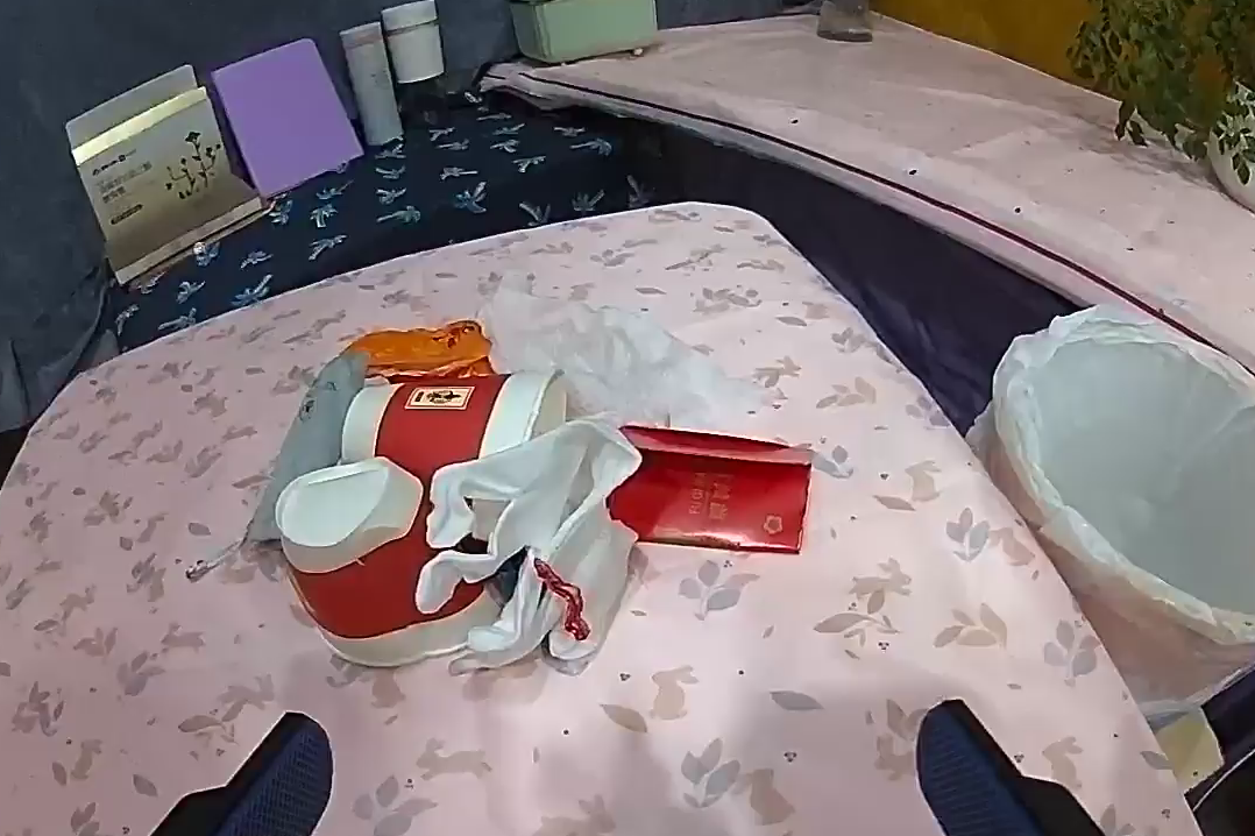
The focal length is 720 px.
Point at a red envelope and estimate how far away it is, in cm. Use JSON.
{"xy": [703, 488], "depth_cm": 32.7}
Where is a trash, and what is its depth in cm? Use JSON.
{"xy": [1162, 477], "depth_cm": 42.9}
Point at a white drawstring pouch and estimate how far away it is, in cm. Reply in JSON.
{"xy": [554, 483], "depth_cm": 25.6}
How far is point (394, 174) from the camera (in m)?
0.83
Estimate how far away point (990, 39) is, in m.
0.94
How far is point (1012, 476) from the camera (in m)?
0.33
